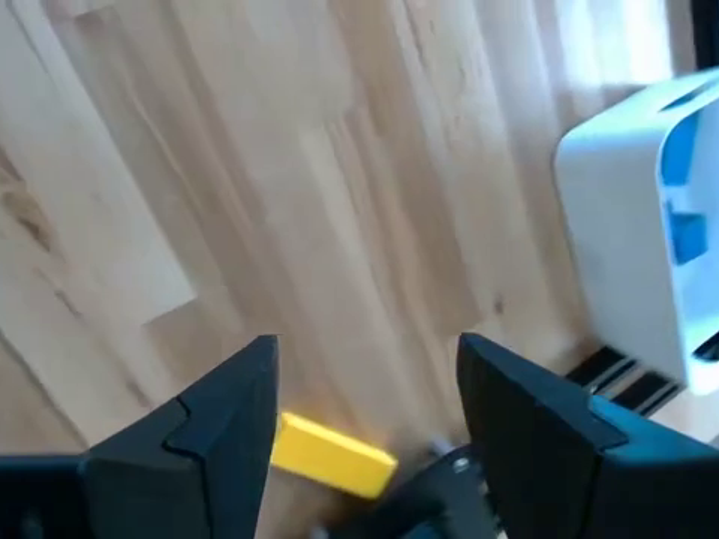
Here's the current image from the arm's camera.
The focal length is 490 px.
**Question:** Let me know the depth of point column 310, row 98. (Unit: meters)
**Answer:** 0.266 m

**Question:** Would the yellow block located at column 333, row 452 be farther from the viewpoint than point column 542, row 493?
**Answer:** yes

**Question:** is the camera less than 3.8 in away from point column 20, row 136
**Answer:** no

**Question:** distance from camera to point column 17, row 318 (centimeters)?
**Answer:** 22.5 cm

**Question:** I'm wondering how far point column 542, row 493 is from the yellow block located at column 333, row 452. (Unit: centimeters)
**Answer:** 25.2 cm

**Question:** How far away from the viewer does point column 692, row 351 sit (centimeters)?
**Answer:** 38.2 cm

